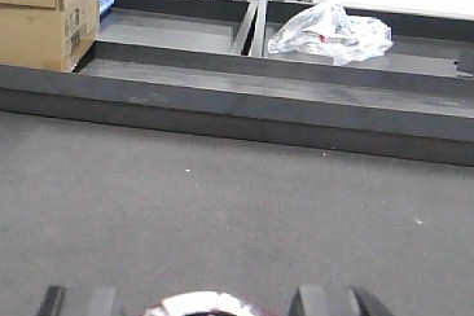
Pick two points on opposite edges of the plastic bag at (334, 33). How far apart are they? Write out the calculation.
Real size ≈ 27.0 cm
Endpoints: (284, 25), (391, 43)
Size in the image = sqrt((391 - 284)^2 + (43 - 25)^2) = 109 px
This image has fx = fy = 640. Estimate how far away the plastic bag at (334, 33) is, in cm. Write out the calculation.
Depth = focal length * real size / size in the image = 640 * 27.0 / 109 = 158.5 cm
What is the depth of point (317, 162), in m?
0.907
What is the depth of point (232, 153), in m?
0.914
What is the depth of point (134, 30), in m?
1.657
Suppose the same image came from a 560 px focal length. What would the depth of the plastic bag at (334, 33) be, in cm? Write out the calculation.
Depth = focal length * real size / size in the image = 560 * 27.0 / 109 = 138.7 cm
